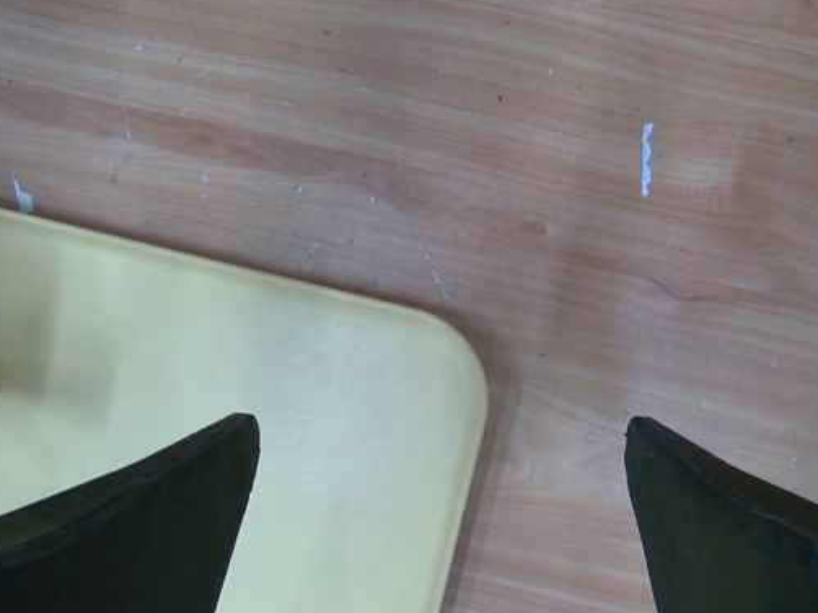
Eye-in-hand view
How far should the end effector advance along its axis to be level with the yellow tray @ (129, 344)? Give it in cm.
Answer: Measured along the approach axis, the fingertips are short of the yellow tray @ (129, 344) by 9.0cm.
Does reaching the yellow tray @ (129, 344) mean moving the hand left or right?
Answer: The yellow tray @ (129, 344) is positioned to the gripper's left.
